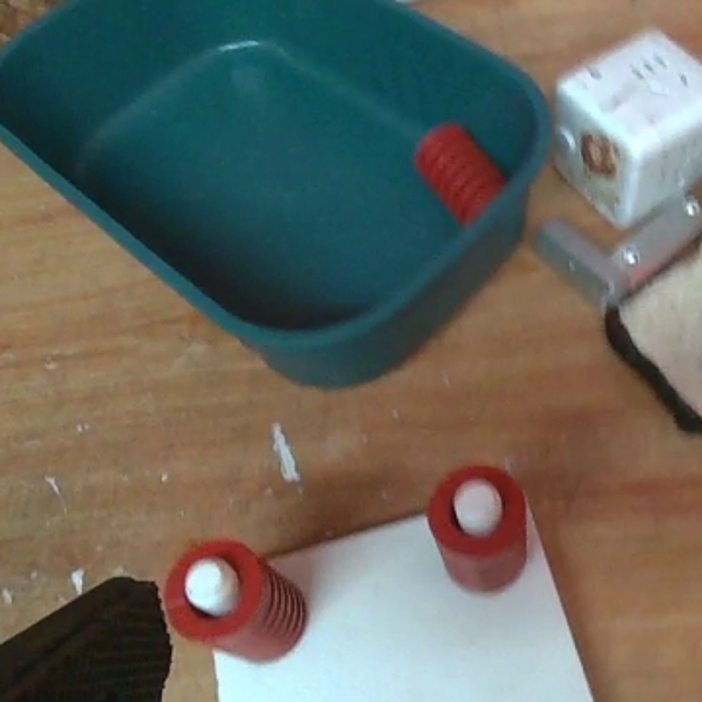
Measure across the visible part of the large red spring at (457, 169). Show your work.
Physical span: about 2.9 cm
Endpoints: (433, 190), (482, 149)
Apparent span = sqrt((482 - 433)^2 + (190 - 149)^2) = 64 px
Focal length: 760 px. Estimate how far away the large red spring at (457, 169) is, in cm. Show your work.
Distance from the camera = focal length * physical span / apparent span = 760 * 2.9 / 64 = 34.4 cm
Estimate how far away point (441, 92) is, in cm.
35.3
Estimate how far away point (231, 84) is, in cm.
41.1
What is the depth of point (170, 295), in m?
0.351
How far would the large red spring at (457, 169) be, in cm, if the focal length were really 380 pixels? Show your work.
Distance from the camera = focal length * physical span / apparent span = 380 * 2.9 / 64 = 17.2 cm
